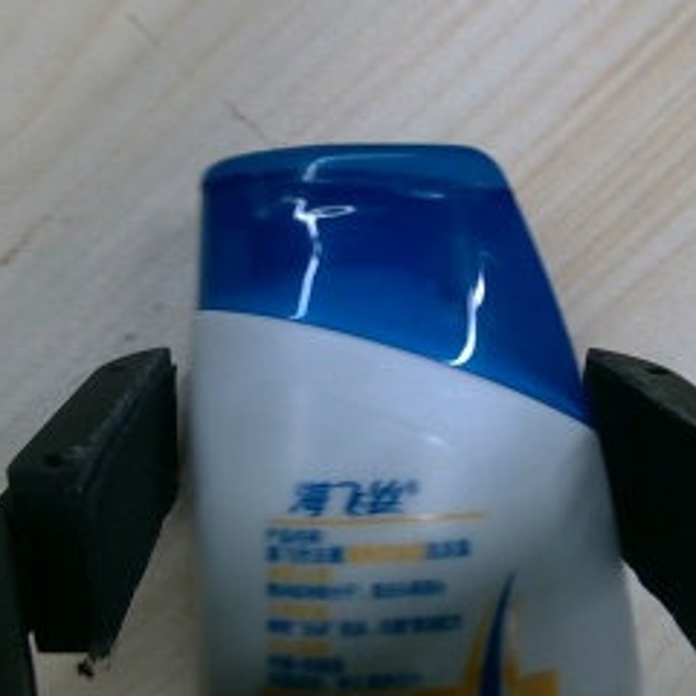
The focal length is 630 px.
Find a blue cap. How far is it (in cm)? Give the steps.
Pixel: (366, 239)
Opposite edges: (204, 190), (550, 291)
Size in the image = √((550 - 204)² + (291 - 190)²) = 360 px
Real size ≈ 4.6 cm
Distance from the camera = focal length × real size / size in the image = 630 × 4.6 / 360 = 8.1 cm
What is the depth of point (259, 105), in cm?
11.3
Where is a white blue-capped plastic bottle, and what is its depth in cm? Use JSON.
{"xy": [413, 572], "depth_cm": 7.1}
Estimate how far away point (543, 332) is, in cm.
7.8
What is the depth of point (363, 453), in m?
0.072
